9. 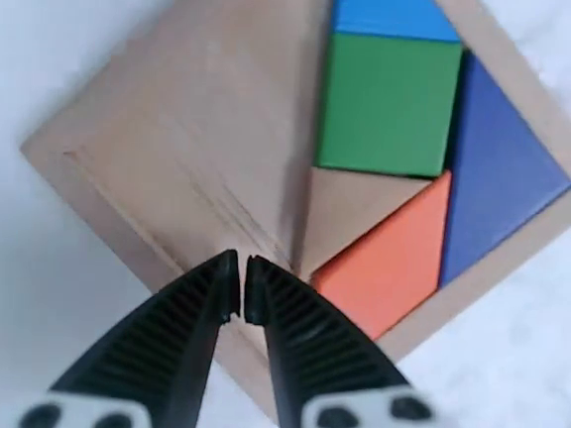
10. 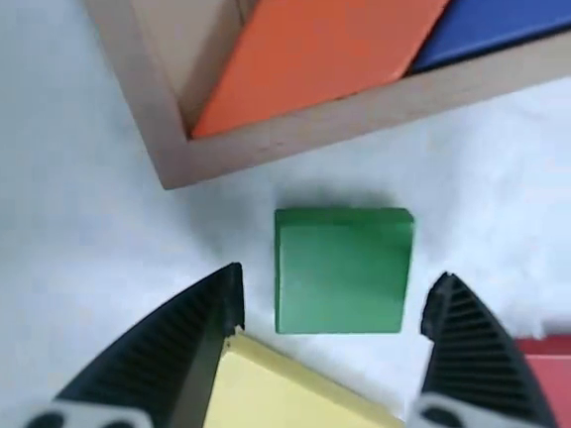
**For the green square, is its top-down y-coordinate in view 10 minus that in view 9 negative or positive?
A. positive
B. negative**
A

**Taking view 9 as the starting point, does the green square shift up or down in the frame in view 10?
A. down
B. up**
A

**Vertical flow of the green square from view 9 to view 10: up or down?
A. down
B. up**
A

